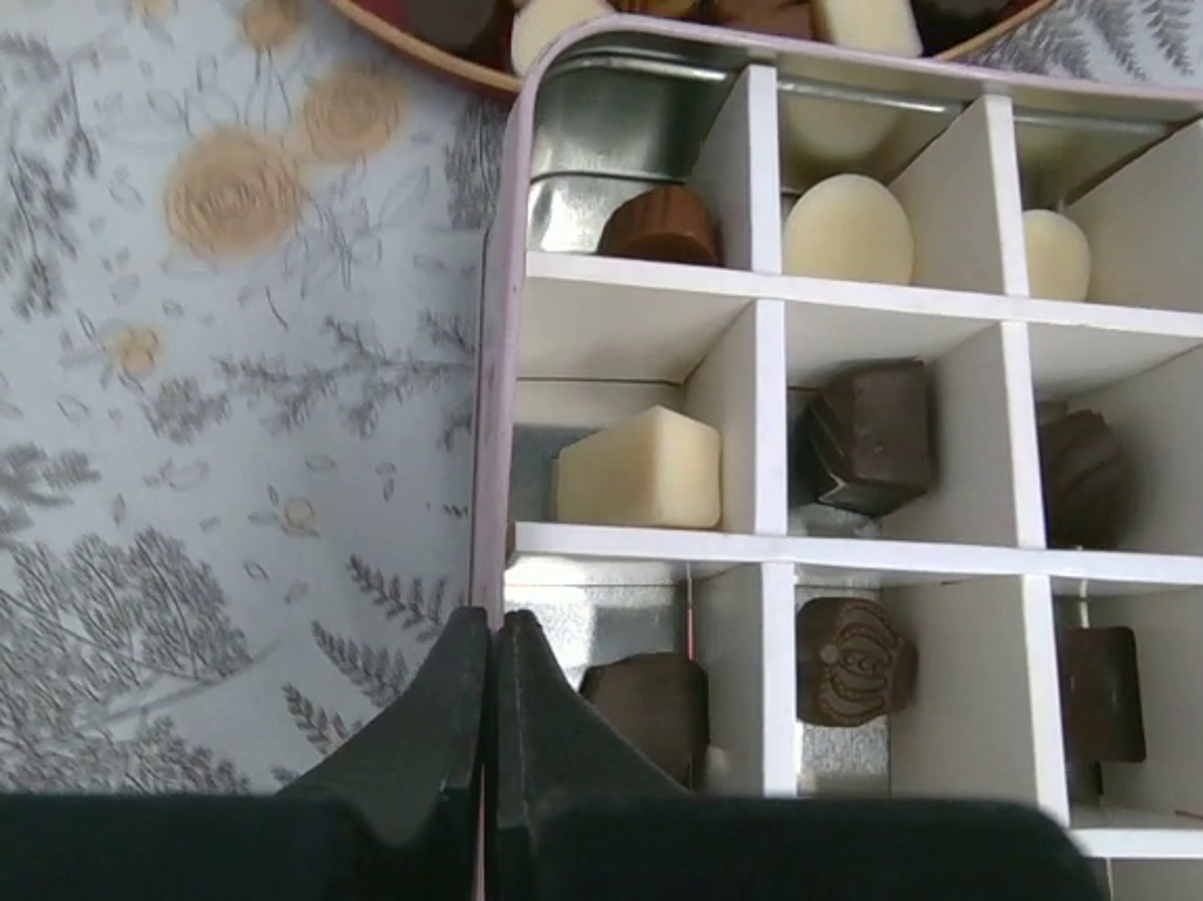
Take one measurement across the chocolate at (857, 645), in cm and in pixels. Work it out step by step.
Physical span ≈ 2.5 cm
Edges: (857, 598), (857, 726)
Span in the image = 726 - 598 = 128 px
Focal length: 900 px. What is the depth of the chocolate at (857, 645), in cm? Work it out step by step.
Depth = focal length · physical span / span in the image = 900 · 2.5 / 128 = 17.6 cm
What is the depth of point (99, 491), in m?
0.24
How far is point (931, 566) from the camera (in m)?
0.15
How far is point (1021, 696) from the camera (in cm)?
15.1
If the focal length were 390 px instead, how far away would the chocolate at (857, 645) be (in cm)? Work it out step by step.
Depth = focal length · physical span / span in the image = 390 · 2.5 / 128 = 7.6 cm
